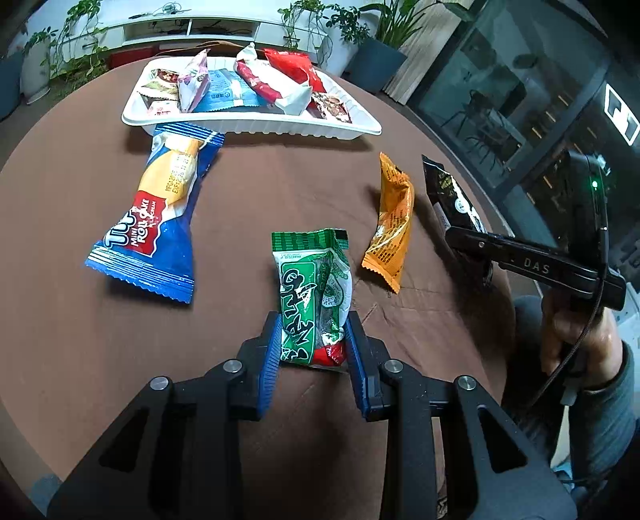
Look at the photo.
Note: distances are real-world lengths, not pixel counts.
Q: Length of the straight line joining point (125, 332) and point (316, 176)? A rough figure will do.
A: 213 millimetres
Q: Length of the straight line joining point (421, 229) and point (144, 237)? A rough figure will do.
A: 266 millimetres
Q: Length of the straight line joining point (469, 104) and point (330, 413)? A rough figure will do.
A: 3245 millimetres
Q: depth of point (330, 413)
A rough figure will do.
A: 130 millimetres
Q: Check which of point (469, 104) and point (288, 461) is farther from the camera.
A: point (469, 104)
Q: Can you tell me whether point (421, 229) or point (125, 332) is closer to the camera?
A: point (125, 332)
Q: does point (144, 237) sit further than 53 millimetres away from the lens
A: yes
Q: Compute the depth of point (316, 176) in camera coordinates. A rough figure will do.
A: 238 millimetres
